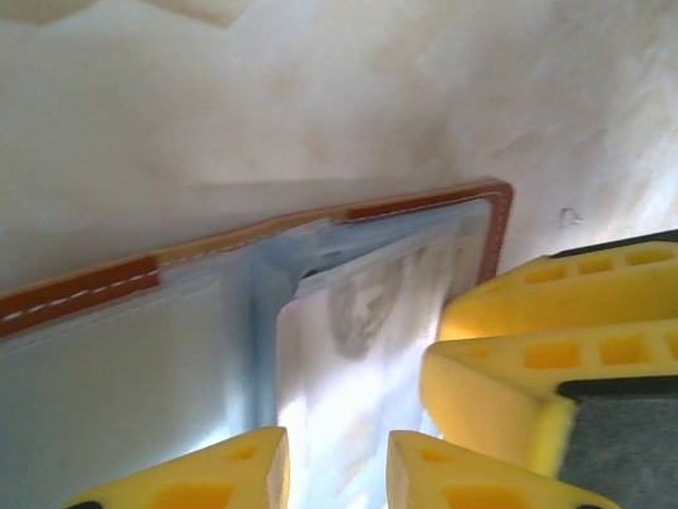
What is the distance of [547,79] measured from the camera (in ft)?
0.444

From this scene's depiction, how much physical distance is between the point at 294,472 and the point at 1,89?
0.091 m

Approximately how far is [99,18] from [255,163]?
34mm

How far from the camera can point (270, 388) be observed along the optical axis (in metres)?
0.102

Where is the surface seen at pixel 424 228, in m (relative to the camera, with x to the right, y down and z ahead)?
(0.020, -0.006, 0.117)

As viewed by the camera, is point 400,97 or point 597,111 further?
point 597,111

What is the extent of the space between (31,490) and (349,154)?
0.088 meters

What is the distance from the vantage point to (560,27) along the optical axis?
13.0cm

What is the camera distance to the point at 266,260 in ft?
0.319

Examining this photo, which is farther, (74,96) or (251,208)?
(251,208)

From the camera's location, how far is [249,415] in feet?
0.361

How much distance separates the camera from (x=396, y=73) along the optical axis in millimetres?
105

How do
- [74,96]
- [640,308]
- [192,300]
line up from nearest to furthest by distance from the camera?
[74,96] → [192,300] → [640,308]

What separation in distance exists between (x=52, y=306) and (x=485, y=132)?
0.105m

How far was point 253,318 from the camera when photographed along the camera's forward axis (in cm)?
10.1

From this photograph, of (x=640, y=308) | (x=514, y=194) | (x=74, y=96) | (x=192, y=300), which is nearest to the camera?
(x=74, y=96)

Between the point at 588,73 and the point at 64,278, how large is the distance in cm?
14.5

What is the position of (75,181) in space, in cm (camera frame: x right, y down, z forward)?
(-4.1, -1.1, 7.7)

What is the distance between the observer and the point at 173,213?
0.088 metres

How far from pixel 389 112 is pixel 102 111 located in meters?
0.058

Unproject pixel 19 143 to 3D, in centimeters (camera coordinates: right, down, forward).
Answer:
(-4.5, -1.6, 7.0)

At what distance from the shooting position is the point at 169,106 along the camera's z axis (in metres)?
0.081

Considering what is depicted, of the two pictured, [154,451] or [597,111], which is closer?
[154,451]
